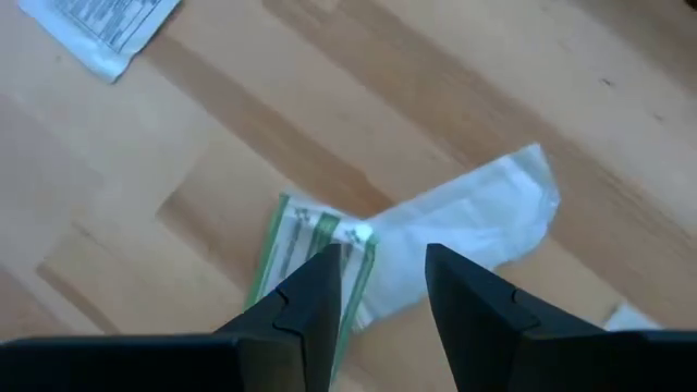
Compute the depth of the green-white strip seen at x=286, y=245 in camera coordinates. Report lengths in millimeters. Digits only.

131

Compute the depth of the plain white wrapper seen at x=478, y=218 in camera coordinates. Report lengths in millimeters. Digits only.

128

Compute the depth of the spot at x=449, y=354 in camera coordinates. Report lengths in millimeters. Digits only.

87

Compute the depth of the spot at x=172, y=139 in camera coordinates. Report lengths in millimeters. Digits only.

134

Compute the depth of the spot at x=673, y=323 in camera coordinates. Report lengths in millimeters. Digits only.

130

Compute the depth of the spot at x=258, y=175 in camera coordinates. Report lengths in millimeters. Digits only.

133

